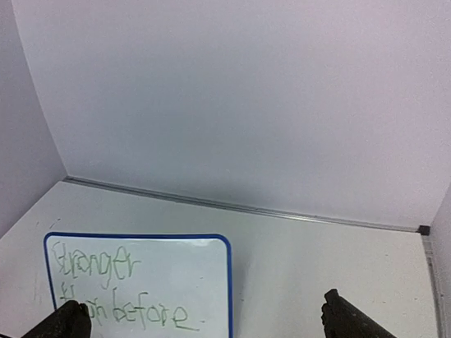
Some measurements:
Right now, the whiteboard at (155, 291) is 13 in from the gripper tips.
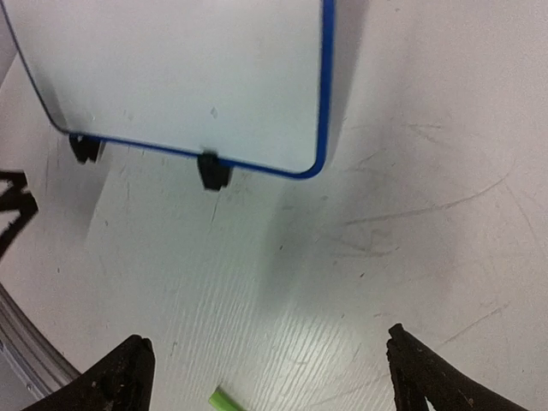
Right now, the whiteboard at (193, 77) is 6 in from the gripper tips.
